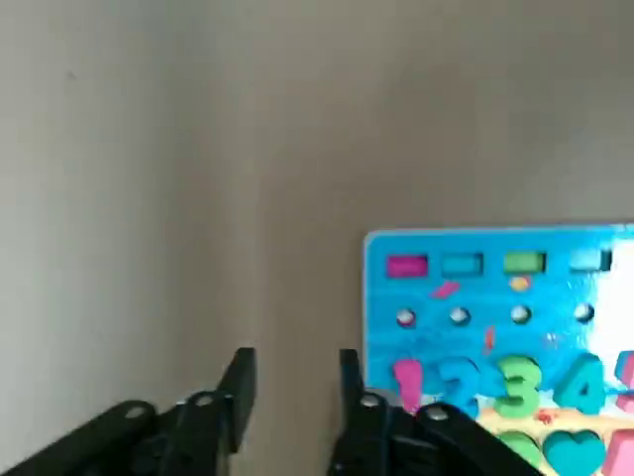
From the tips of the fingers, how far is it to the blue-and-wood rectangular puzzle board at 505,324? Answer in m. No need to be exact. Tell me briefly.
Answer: About 0.14 m from the blue-and-wood rectangular puzzle board at 505,324.
